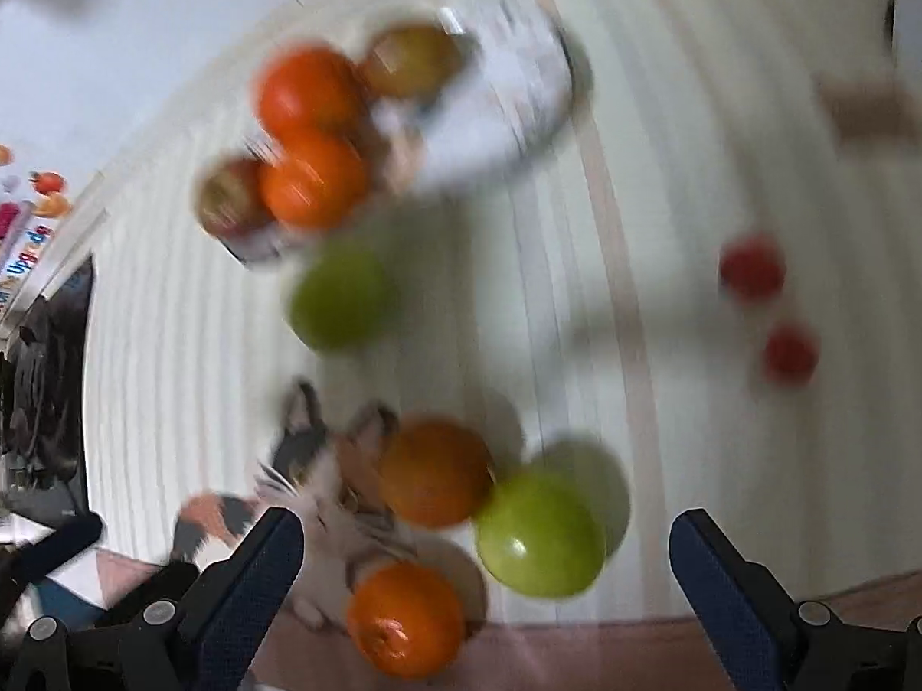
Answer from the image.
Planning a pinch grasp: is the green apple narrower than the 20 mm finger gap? No
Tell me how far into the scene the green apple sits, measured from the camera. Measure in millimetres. 238 mm
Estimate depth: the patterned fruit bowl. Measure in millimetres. 248 mm
